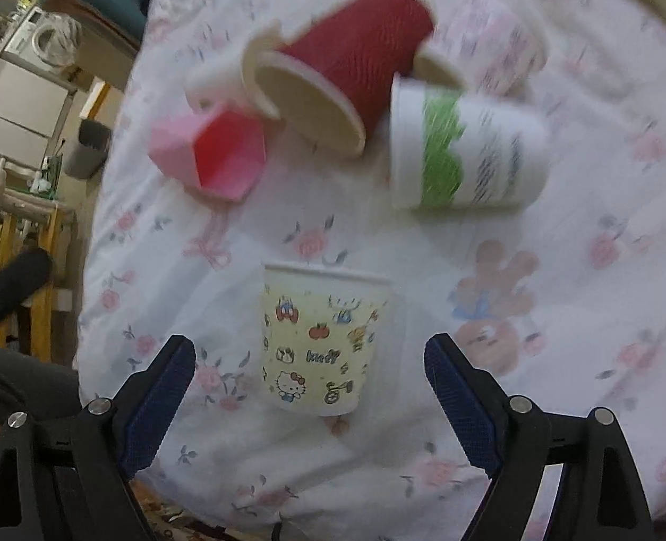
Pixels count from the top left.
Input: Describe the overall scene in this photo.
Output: Several cups lie on their sides on a pale cloth printed with pink flowers, near a pink angular object. Another cup with cartoon pictures is between the two dark jaws of a gripper. Part of a cluttered room shows at the upper left.
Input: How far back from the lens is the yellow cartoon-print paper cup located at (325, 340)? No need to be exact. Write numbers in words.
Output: Fourteen centimetres
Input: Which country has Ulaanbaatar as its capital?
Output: Mongolia
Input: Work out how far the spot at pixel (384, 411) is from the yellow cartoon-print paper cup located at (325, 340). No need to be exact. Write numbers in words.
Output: Seven centimetres
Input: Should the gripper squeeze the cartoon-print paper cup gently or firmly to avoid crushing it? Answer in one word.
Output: Gently
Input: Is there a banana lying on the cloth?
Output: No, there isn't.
